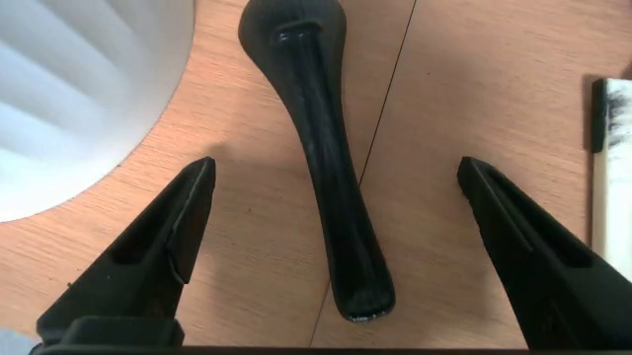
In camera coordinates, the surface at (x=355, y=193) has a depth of 144 millimetres.
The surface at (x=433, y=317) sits 146 millimetres from the camera.
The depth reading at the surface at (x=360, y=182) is 156 millimetres.
